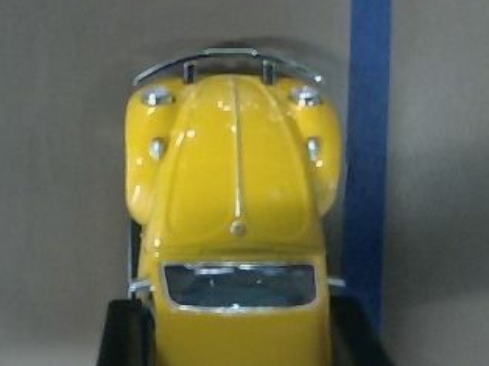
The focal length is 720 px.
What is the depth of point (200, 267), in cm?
13.9
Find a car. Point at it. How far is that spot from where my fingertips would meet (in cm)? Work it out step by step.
Where the fingertips would meet: at (231, 347), depth ≈ 16.0 cm
Car: at (235, 151), depth ≈ 14.4 cm
Ahead = object depth − fingertip depth = 14.4 − 16.0 = -1.6 cm
Right of the fingertips ≈ 0.0 cm
Down from the fingertips ≈ -4.5 cm
Distance = √(ahead² + right² + down²) = √((-1.6)² + 0.0² + (-4.5)²) = 4.8 cm
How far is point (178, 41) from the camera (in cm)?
17.4
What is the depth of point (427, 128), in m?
0.179
